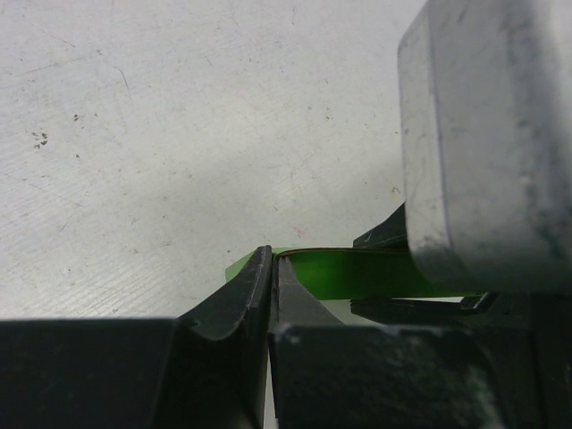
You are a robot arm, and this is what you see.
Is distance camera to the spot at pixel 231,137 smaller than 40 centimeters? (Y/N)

Y

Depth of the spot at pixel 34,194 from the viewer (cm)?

It's roughly 20.6 centimeters from the lens.

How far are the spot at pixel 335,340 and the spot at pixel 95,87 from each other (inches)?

Estimated: 10.6 inches.

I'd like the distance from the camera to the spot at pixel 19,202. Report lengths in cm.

Around 20.2 centimeters.

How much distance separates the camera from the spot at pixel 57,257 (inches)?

Maybe 7.9 inches.

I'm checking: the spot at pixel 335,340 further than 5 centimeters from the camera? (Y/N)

N

